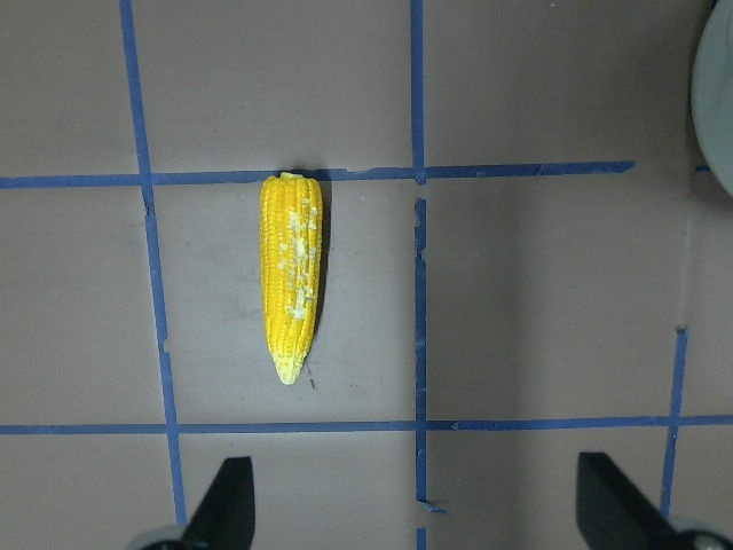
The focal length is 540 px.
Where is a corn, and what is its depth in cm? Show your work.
Position in the image: (291, 203)
Opposite edges: (291, 174), (291, 383)
Size in pixels = 383 − 174 = 209 px
True size ≈ 18.1 cm
Distance = focal length × true size / size in pixels = 540 × 18.1 / 209 = 46.8 cm
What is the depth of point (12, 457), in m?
0.535
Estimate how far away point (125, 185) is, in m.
0.468
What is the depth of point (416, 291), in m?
0.487
